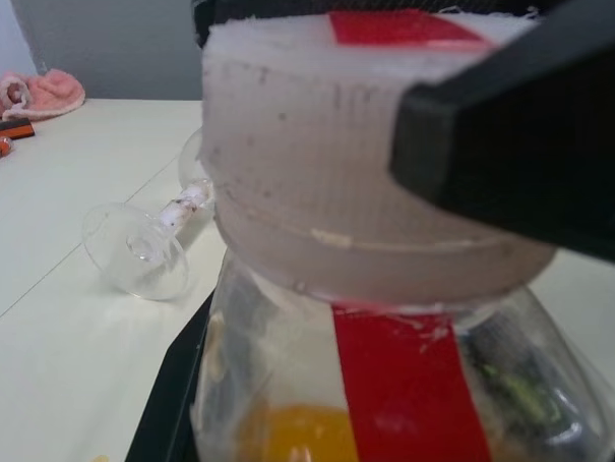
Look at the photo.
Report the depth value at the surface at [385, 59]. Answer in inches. 2.6 inches.
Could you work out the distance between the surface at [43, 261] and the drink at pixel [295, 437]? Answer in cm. 30.4 centimetres.
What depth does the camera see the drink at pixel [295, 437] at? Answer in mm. 57 millimetres.
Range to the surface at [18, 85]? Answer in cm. 55.6 centimetres.
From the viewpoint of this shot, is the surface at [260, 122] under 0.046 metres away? Nope.
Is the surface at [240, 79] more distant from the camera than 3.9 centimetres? Yep.
